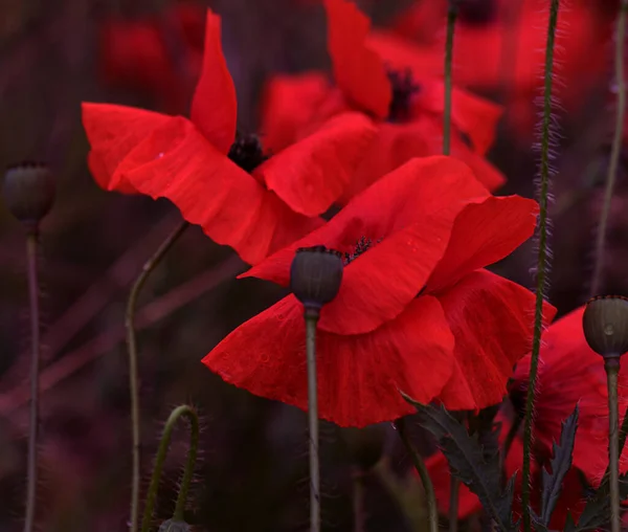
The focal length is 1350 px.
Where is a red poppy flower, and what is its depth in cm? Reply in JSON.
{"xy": [398, 301], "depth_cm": 32.8}
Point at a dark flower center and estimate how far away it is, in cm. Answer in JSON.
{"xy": [401, 94], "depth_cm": 53.6}
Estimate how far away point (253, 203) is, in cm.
39.7
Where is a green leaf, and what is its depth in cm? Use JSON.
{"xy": [558, 467], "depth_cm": 34.1}
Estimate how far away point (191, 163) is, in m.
0.394
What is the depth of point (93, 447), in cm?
59.4
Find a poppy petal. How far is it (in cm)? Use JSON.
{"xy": [341, 362], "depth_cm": 34.0}
